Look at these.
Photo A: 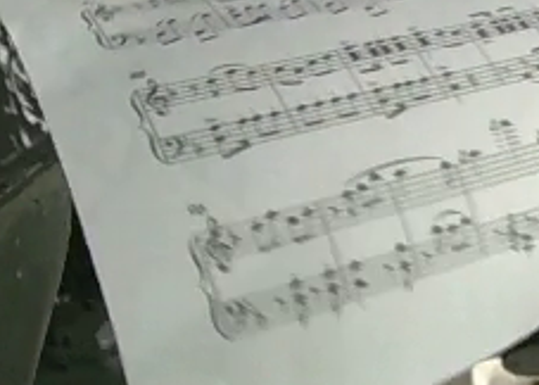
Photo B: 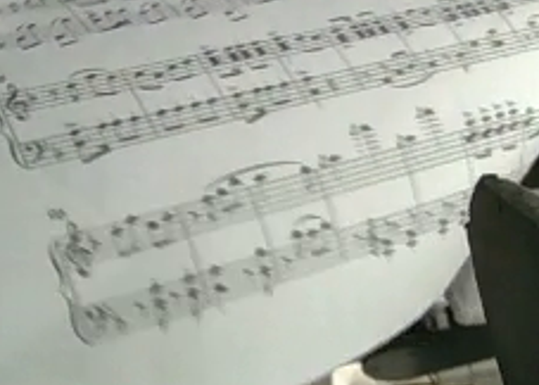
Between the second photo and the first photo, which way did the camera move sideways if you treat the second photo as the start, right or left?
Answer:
left
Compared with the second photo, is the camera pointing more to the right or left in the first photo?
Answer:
left
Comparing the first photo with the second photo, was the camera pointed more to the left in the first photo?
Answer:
yes
